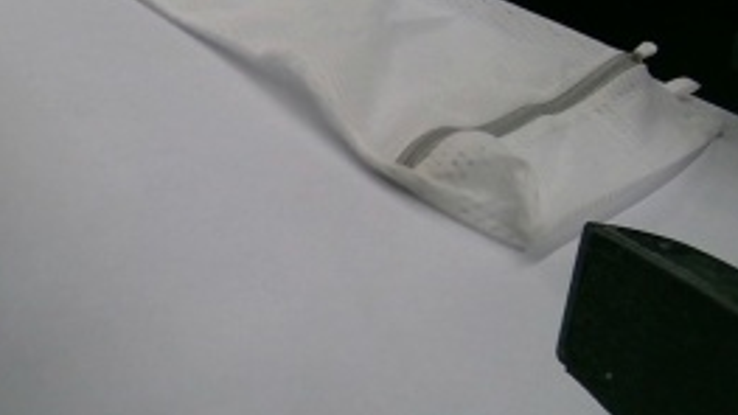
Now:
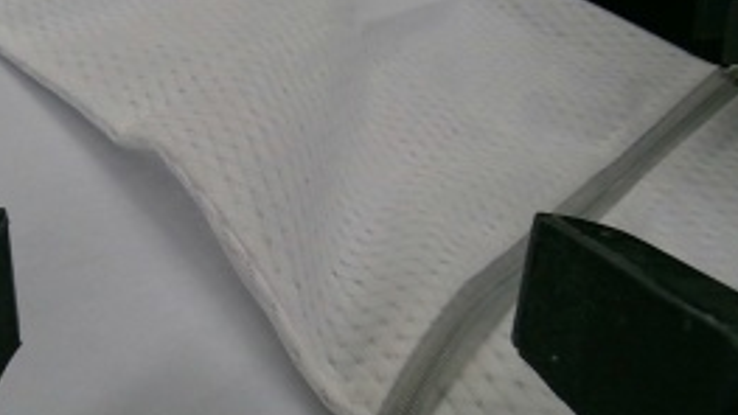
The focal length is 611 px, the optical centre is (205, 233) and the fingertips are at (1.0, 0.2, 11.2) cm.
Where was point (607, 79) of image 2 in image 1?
[549, 58]
